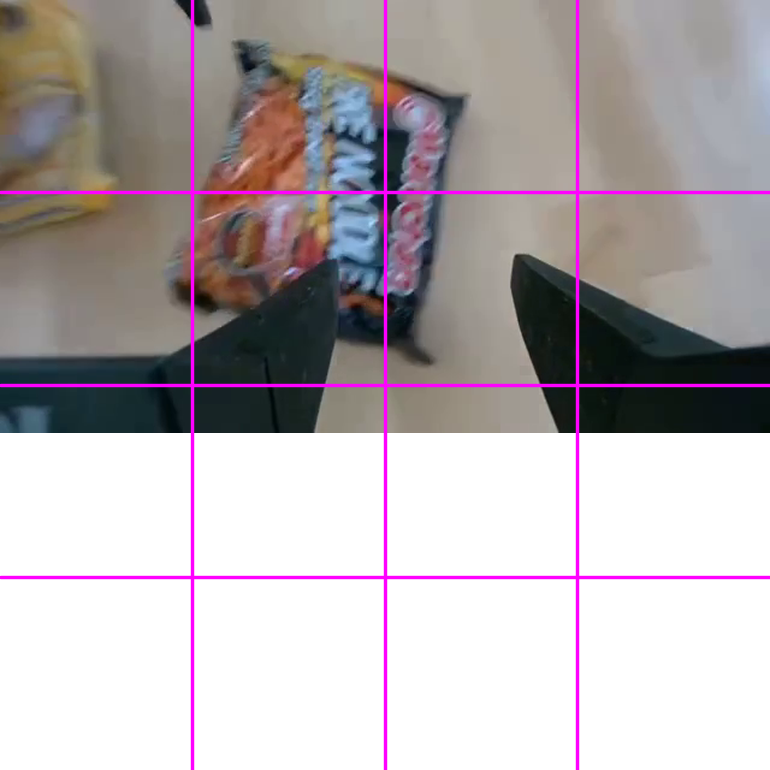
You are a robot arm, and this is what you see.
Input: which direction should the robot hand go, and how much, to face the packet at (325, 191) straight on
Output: Move 34 mm to the left and 8 mm up.
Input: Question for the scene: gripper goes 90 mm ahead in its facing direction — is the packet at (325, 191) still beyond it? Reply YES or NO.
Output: NO
